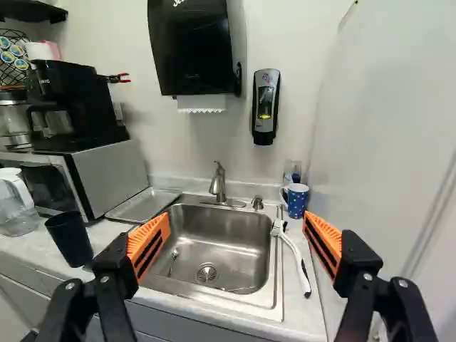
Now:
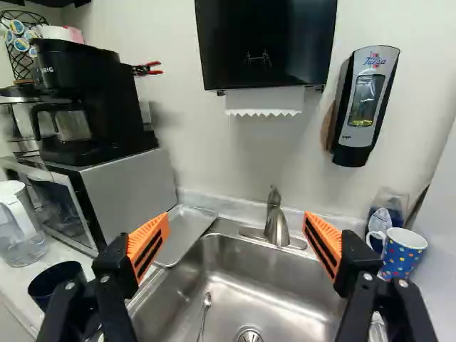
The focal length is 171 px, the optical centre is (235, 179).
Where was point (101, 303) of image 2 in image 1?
on the gripper
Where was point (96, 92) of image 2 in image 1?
[79, 96]
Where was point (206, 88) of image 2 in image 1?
[163, 94]
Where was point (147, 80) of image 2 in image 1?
[117, 86]
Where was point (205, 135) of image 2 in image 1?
[168, 128]
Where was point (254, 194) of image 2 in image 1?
[209, 173]
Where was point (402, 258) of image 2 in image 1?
[294, 200]
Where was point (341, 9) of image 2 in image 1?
[249, 43]
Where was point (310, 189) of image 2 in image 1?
[247, 165]
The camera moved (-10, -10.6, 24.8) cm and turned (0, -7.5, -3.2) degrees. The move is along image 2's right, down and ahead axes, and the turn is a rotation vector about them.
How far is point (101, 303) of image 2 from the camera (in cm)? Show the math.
In image 1: it moves with the camera, so can't triangulate
Depth by eye ≈ 9.2 cm
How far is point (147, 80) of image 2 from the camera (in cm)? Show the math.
In image 1: (117, 86)
Lens distortion: small
Without the rotation = (117, 86) rotated by (0, 7.5, 3.2) degrees = (152, 87)
Parallax in y = 87 − 80 = 7 px, too small to triangulate
Depth by eye ≈ 74.5 cm
